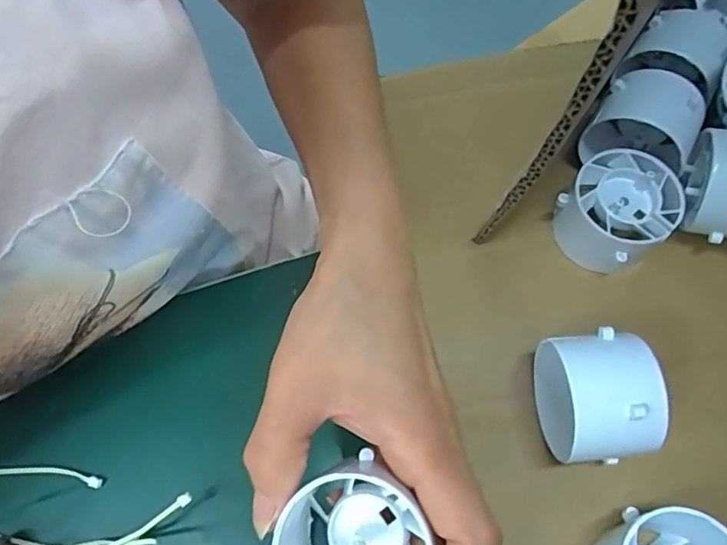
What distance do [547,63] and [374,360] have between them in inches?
8.92

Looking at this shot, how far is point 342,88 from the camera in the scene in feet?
0.81

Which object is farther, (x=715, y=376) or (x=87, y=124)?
(x=715, y=376)

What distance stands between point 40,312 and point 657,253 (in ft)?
0.89

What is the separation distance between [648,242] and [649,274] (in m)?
0.04

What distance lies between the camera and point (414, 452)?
0.16m

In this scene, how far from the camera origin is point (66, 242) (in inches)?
7.34

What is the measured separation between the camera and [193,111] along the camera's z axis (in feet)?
0.68

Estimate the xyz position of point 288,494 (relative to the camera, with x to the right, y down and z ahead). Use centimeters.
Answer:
(-2.3, 6.9, 17.2)

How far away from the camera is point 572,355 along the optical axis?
0.696 feet

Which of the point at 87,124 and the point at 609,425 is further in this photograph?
the point at 609,425

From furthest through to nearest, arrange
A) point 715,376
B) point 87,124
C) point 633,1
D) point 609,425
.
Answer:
point 715,376 → point 609,425 → point 87,124 → point 633,1

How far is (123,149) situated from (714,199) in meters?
0.24

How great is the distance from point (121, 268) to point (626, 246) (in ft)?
0.68

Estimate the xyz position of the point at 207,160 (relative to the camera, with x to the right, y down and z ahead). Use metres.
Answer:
(-0.062, -0.045, 0.224)

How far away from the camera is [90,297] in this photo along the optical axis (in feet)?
0.70

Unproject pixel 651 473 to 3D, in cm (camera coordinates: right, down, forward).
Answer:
(12.5, 8.8, 23.6)

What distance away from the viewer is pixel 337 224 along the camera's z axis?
0.692ft

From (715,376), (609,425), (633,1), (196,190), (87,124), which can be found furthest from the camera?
(715,376)

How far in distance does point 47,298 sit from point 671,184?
26.0 cm

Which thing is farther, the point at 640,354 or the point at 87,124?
the point at 640,354

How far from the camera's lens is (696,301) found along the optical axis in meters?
0.26

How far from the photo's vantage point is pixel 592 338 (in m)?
0.22
